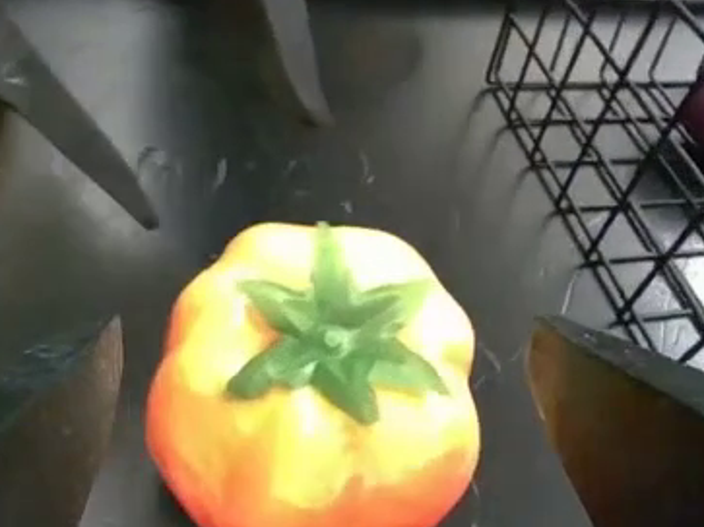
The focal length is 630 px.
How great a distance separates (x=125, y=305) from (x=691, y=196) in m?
0.235

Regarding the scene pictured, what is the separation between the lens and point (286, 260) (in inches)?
5.68

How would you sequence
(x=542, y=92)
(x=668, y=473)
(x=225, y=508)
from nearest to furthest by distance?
(x=668, y=473), (x=225, y=508), (x=542, y=92)

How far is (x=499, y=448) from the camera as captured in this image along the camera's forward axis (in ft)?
0.644

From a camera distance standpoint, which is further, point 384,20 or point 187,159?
point 384,20

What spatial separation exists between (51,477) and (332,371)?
0.060 metres

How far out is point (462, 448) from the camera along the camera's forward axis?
0.135 meters

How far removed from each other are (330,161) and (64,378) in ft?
0.600

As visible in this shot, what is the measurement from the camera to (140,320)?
0.630 ft

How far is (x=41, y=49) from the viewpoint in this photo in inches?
10.03

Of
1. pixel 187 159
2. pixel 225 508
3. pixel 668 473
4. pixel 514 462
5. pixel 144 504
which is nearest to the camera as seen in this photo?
pixel 668 473

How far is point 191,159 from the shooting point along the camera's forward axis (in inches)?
9.29

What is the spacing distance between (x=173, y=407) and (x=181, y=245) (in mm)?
93

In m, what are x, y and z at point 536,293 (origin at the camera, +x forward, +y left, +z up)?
(0.236, -0.065, -0.010)

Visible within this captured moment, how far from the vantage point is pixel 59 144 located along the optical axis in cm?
13.3

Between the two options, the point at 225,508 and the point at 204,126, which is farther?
the point at 204,126

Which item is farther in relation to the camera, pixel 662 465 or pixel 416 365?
pixel 416 365

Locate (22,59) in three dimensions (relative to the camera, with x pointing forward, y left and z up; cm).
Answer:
(12.5, 7.0, 4.3)

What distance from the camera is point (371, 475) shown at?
125mm

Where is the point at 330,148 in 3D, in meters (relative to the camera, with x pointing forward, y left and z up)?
(0.256, 0.009, 0.047)

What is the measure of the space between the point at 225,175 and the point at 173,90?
53 millimetres

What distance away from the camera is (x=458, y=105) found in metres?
0.291
